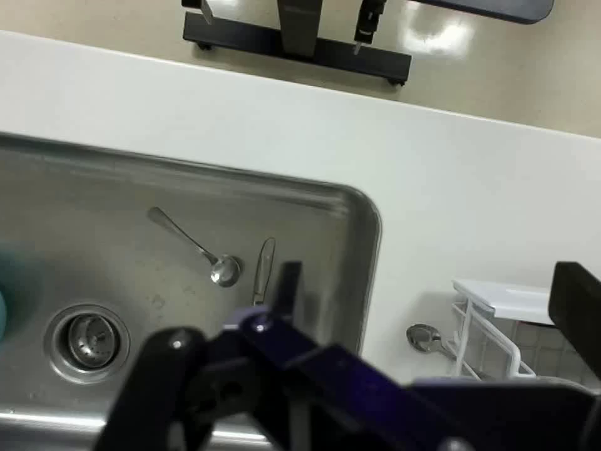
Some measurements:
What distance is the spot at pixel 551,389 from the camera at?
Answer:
Around 9.1 centimeters
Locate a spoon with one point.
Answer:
225,270
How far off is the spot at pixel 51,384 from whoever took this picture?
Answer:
Around 69.8 centimeters
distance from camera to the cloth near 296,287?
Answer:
I can't spot any cloth.
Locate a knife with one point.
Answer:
263,269
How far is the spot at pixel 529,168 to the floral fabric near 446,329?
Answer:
There isn't a floral fabric in this view.
